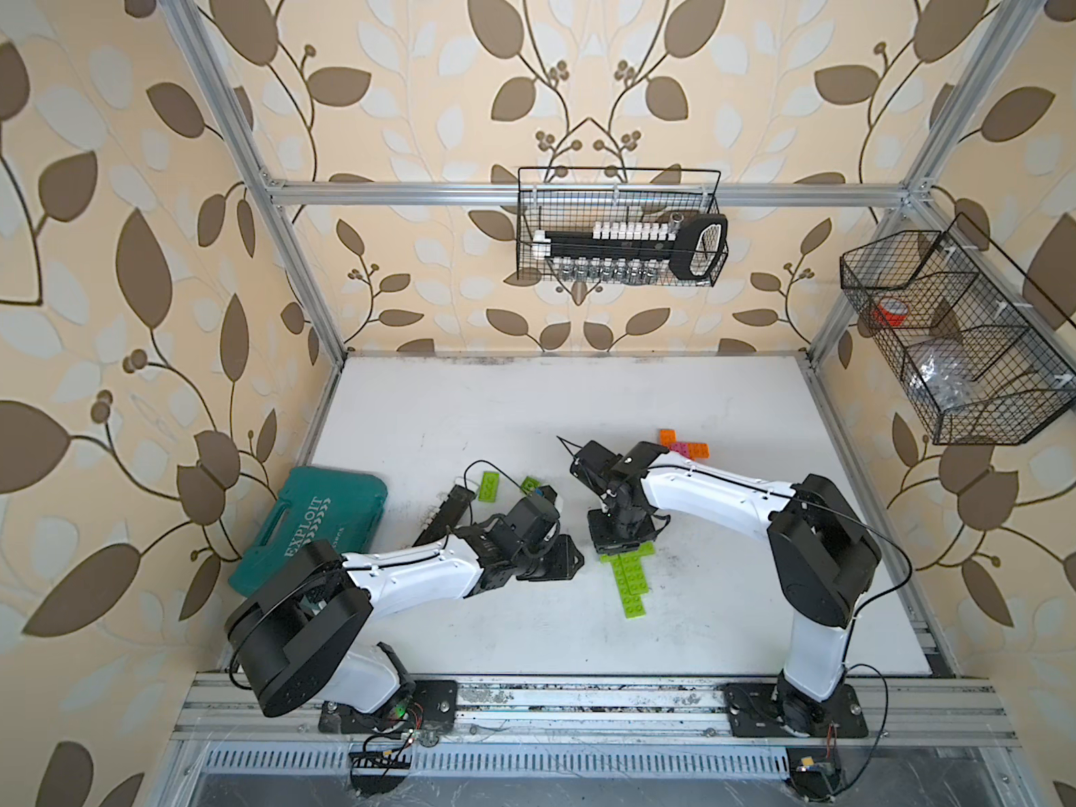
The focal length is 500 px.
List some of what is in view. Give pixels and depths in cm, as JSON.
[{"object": "aluminium front rail", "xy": [491, 712], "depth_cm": 76.6}]
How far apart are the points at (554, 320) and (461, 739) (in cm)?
84.1
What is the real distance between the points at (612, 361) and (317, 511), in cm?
72.1
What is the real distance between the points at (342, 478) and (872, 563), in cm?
86.4
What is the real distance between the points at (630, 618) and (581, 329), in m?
0.658
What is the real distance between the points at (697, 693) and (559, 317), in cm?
79.3
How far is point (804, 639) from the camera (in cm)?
58.3
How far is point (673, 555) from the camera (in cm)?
90.9
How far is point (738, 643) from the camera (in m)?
0.830
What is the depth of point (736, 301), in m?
1.138
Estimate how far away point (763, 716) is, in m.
0.745
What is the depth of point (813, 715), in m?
0.649
